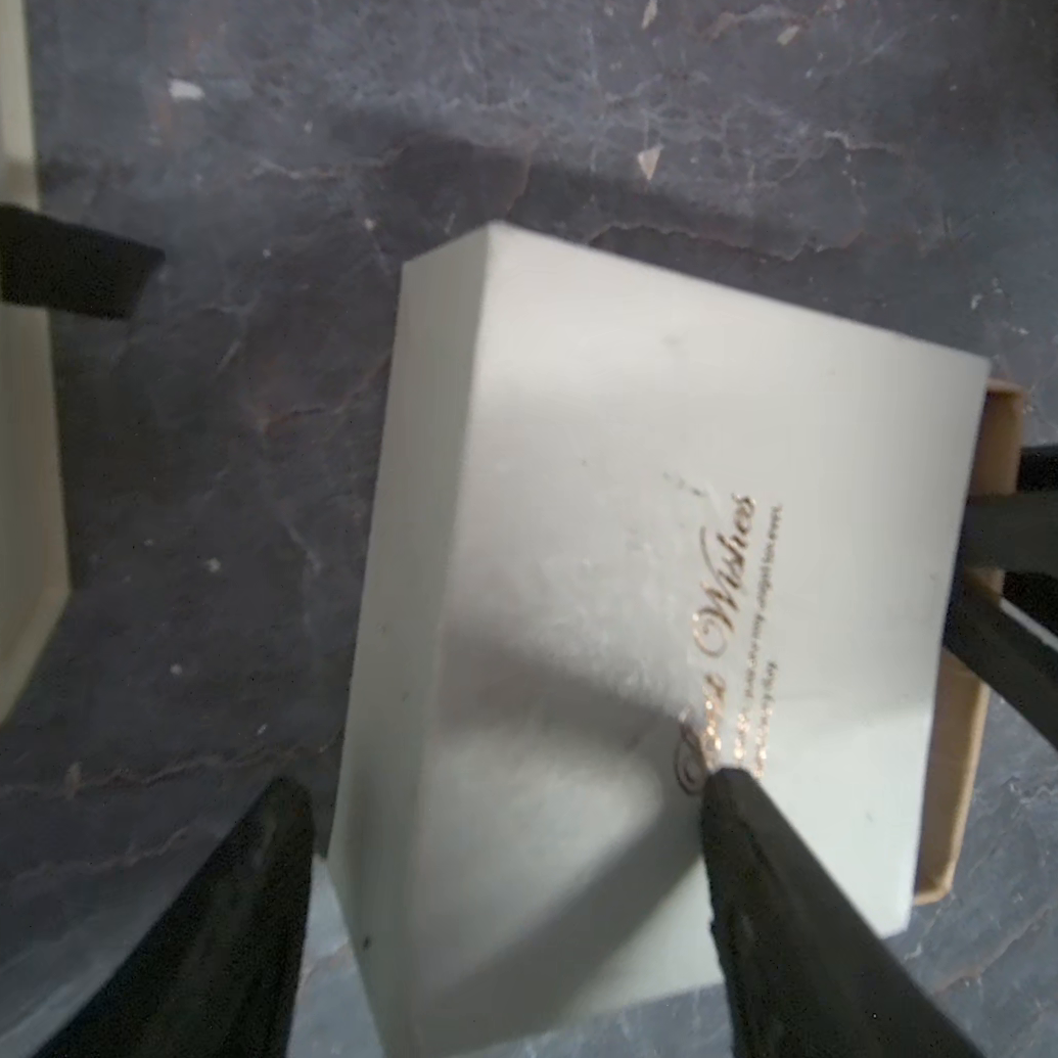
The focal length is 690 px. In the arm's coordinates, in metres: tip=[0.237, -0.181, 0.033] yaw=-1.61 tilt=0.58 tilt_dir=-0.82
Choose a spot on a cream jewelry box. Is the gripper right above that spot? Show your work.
Cream jewelry box: at (627, 492)
Where the gripper would land: (500, 818)
Offset right in the image ≈ 0.013 m
Offset up in the image ≈ 0.044 m
Image right, in the arm's axes = (cos(yaw), sin(yaw)) = (cos(-1.61), sin(-1.61)) = (-0.039, -0.999)
Image up, in the arm's axes = (-sin(yaw), cos(yaw)) = (0.999, -0.039)
Move = offset right × image right + offset up × image up = 0.013 × (-0.039, -0.999) + 0.044 × (0.999, -0.039) = (0.043, -0.015) m
Goal = tip + move = (0.237, -0.181) + (0.043, -0.015) = (0.280, -0.196) m
Length of the move = √(0.043² + (-0.015)²) = 0.046 m
Lined up (within 0.02 m)? 0.046 ≥ 0.02, so no
